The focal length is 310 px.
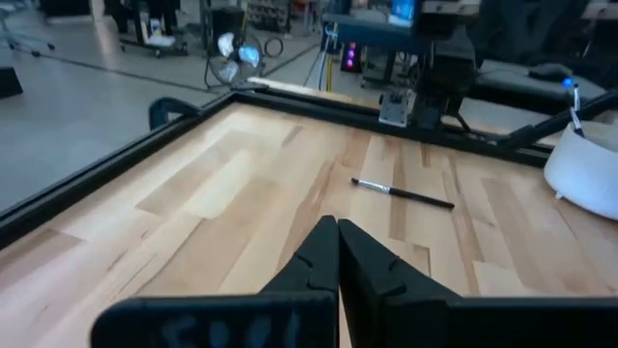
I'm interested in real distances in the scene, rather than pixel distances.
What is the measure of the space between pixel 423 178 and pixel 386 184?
2.51 inches

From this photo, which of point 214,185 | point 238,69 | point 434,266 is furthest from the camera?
point 238,69

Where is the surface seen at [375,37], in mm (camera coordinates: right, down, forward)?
(164, -362, 808)

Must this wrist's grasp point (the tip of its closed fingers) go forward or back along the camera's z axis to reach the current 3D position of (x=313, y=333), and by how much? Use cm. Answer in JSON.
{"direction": "back", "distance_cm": 7.3}

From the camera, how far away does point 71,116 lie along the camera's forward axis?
2.208 meters

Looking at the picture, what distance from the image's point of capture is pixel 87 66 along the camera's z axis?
10.251 feet

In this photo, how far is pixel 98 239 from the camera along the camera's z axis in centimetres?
27.8

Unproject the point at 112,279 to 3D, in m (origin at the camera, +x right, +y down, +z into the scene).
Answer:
(-0.158, 0.082, 0.246)

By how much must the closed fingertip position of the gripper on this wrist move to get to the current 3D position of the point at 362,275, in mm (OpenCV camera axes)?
(1, 4, -38)

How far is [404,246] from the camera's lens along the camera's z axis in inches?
12.64

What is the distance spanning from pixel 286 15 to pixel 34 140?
12.509 feet

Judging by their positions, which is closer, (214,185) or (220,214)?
(220,214)

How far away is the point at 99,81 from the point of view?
2822 millimetres

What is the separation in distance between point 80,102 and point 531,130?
292.2cm

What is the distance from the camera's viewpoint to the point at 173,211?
12.73 inches

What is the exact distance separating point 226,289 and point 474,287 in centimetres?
22.2

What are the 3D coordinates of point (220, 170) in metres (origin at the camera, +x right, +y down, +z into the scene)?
(-0.116, -0.008, 0.398)

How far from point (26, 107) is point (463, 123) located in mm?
2908

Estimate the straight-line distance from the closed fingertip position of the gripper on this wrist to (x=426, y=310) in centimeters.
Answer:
6.6

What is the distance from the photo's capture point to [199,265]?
26.9 centimetres

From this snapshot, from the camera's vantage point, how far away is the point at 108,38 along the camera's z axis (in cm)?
396.5

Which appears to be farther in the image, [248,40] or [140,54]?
[140,54]

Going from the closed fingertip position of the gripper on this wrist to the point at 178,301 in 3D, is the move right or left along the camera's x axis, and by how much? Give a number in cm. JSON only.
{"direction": "left", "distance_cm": 2.5}

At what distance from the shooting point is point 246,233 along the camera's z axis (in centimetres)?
30.9

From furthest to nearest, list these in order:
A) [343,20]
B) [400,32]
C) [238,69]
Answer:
[238,69]
[343,20]
[400,32]

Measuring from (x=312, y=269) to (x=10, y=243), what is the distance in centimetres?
32.2
